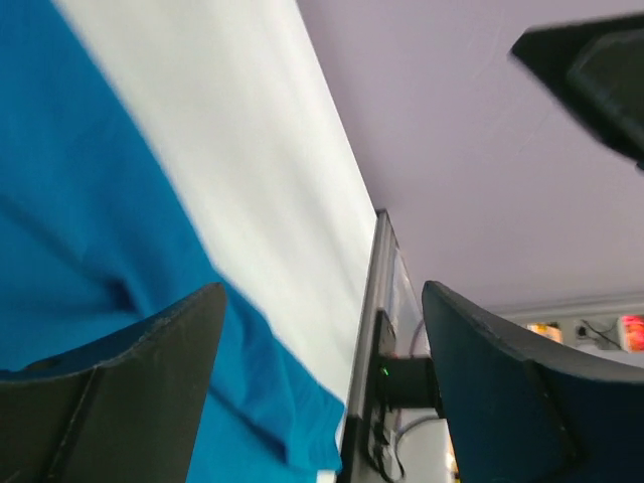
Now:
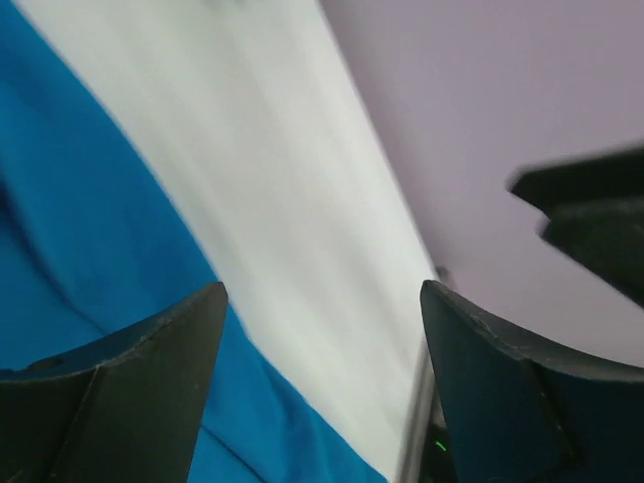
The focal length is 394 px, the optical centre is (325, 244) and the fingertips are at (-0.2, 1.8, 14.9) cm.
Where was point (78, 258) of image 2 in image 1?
out of view
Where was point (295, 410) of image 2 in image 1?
[252, 325]
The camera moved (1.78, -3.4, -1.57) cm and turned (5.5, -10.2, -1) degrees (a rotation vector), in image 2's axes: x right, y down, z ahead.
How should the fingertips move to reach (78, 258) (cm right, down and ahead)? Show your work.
In image 1: out of view, so can't triangulate
Estimated depth ≈ 16.9 cm
Right of the camera = (x - centre x) · depth / focal length = (78 - 325) · 16.9 / 394 = -10.6 cm
Down from the camera = (y - centre y) · depth / focal length = (258 - 244) · 16.9 / 394 = 0.6 cm
From the fingertips = (right, down, depth) - fingertips = (-10.6, 0.6, 16.9) - (-0.2, 1.8, 14.9) = (-10.4, -1.2, 2.0) cm
If I closed now, would that point be between the fingertips? no
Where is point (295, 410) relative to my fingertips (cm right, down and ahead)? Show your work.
In image 1: (252, 325)
Lens distortion: small
With the camera's turn undone = (252, 325) rotated by (-5.5, 10.2, 1) degrees = (320, 363)
Shift in y = 363 - 410 = -47 px
Pixels from centre = 363 - 244 = 119 px
Depth = (focal length · move down - pixels from centre · move ahead) / shift = (394 · (-3.4) - 119 · (-1.57)) / (-47) = (-1339.6 - (-186.83)) / (-47) = -1152.77 / (-47) = 24.5 cm
Right of the camera = (x - centre x) · depth / focal length = (295 - 325) · 24.5 / 394 = -1.9 cm
Down from the camera = (y - centre y) · depth / focal length = (410 - 244) · 24.5 / 394 = 10.3 cm
From the fingertips = (right, down, depth) - fingertips = (-1.9, 10.3, 24.5) - (-0.2, 1.8, 14.9) = (-1.7, 8.5, 9.6) cm
If I closed now, would that point be between the fingertips? no
